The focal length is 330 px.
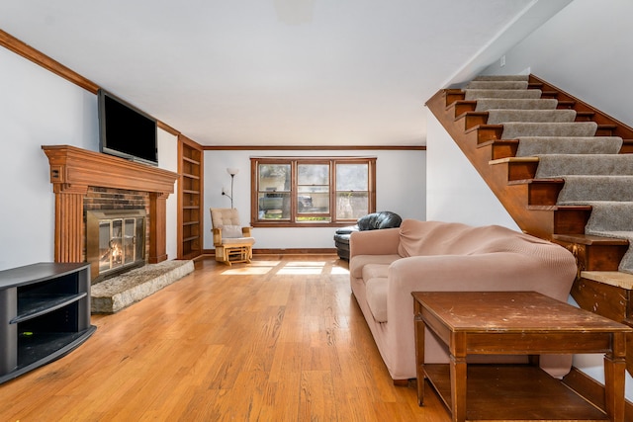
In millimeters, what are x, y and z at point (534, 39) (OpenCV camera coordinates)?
(2638, -2081, 3961)

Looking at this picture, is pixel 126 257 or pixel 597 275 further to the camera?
pixel 126 257

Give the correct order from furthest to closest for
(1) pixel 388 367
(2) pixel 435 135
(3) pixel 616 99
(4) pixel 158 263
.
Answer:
1. (4) pixel 158 263
2. (2) pixel 435 135
3. (3) pixel 616 99
4. (1) pixel 388 367

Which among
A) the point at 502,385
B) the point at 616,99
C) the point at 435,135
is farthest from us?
the point at 435,135

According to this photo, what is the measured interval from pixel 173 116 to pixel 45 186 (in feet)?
6.68

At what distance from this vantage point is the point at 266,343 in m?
2.33

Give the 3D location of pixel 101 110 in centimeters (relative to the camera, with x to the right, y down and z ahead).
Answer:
(-219, -103, 334)

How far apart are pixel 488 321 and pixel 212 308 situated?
8.55 feet

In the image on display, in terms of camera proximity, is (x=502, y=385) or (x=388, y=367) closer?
(x=502, y=385)

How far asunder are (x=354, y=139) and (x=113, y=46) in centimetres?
421

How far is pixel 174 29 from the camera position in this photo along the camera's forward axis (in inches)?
89.7

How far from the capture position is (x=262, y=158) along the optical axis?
6.66 m

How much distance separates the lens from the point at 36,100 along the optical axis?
274cm

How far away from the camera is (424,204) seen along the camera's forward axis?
682cm

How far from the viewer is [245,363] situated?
2039 mm

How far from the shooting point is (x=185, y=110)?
422 cm

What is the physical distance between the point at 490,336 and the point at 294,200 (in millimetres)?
5742

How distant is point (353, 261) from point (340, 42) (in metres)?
1.98

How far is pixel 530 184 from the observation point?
1.97 metres

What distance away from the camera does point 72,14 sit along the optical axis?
6.93 ft

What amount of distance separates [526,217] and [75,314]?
126 inches

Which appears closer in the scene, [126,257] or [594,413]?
[594,413]

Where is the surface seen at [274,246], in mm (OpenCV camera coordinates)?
(-860, 729, 6703)
